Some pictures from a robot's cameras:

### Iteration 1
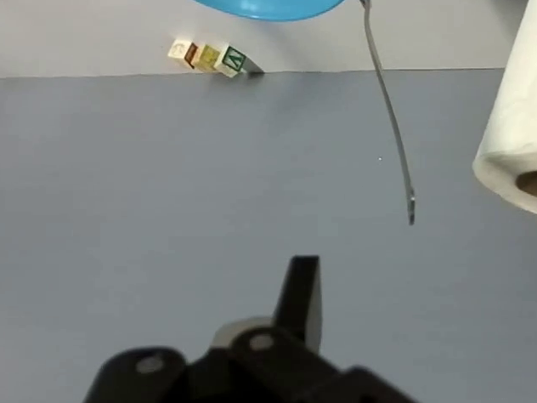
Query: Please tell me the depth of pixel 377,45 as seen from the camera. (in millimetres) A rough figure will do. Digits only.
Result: 756
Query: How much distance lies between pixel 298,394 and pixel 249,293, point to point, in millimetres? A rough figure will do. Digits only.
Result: 716
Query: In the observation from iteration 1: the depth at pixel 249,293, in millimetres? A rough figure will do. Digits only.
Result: 806

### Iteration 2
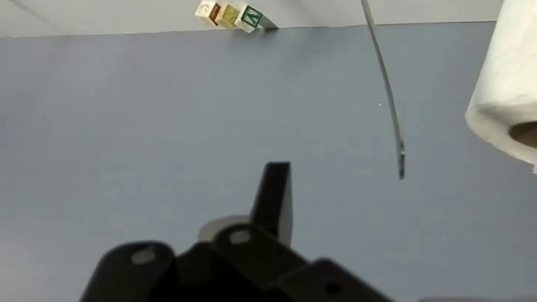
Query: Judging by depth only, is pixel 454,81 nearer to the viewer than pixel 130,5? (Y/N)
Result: Y.
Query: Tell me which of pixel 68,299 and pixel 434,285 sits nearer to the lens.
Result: pixel 434,285
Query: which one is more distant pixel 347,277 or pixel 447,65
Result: pixel 447,65
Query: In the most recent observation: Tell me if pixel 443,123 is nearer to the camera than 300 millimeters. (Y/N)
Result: N.
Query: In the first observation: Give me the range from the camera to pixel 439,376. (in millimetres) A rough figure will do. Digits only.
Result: 612
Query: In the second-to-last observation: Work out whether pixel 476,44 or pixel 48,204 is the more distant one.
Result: pixel 48,204
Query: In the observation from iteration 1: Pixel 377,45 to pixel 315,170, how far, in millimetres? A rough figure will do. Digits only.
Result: 179
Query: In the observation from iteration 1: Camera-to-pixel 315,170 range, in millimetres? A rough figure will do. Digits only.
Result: 817
